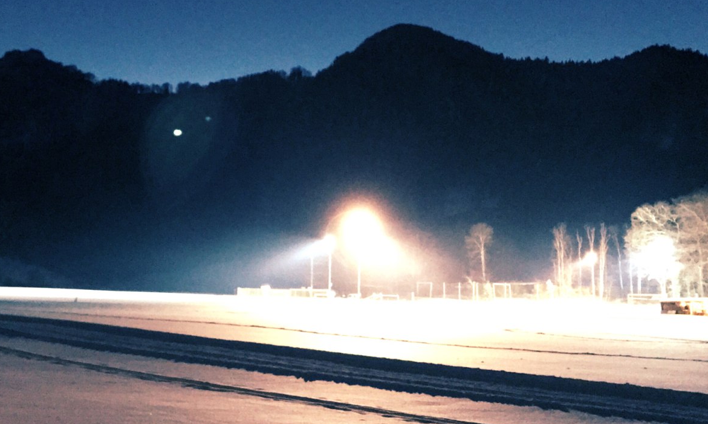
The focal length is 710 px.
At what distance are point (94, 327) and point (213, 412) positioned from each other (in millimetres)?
14049

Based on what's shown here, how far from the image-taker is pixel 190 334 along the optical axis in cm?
1954

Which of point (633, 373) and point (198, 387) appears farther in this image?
point (633, 373)

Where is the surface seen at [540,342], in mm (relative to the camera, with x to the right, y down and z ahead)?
(5208, 3728, 20501)

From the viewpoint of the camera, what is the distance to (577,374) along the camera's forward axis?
43.0ft

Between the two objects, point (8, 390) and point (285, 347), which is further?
point (285, 347)

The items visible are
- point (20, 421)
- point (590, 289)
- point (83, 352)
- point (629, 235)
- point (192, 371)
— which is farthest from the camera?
point (590, 289)

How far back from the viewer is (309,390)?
10.8 meters

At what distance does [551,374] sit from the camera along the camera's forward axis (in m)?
13.0

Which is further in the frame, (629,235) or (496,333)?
(629,235)

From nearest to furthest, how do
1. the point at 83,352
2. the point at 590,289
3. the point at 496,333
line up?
the point at 83,352, the point at 496,333, the point at 590,289

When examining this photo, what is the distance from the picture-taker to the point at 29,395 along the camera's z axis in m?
9.50

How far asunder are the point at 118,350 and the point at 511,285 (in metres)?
63.4

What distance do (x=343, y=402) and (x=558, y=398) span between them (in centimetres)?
316

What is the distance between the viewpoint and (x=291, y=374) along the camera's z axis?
12.5m

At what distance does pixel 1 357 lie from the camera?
14.0 m

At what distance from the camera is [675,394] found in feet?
34.8

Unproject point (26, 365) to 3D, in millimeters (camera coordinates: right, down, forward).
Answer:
(-6263, 2931, 12941)

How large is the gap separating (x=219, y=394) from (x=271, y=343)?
7.40 meters

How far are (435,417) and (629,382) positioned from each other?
494cm

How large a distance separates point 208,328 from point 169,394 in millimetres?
13159

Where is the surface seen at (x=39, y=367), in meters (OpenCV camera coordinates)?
(-5.87, 2.90, 12.64)

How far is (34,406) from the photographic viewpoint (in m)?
8.72
